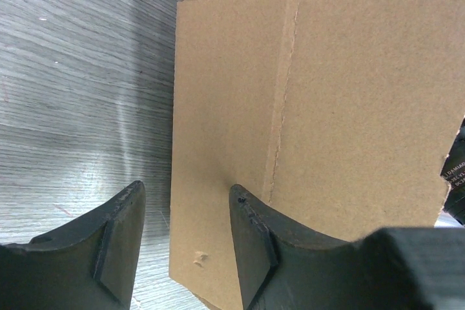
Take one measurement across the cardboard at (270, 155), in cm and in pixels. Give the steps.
Real size ≈ 12.4 cm
Edges: (172, 155), (445, 155)
Size in the image = 445 − 172 = 273 px
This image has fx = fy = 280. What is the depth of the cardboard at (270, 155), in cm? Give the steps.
Distance = focal length × real size ÷ size in the image = 280 × 12.4 ÷ 273 = 12.7 cm
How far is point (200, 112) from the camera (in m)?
0.152
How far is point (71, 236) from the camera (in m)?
0.077
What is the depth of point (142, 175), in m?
0.208
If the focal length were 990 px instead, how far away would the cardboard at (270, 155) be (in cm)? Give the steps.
Distance = focal length × real size ÷ size in the image = 990 × 12.4 ÷ 273 = 45.0 cm
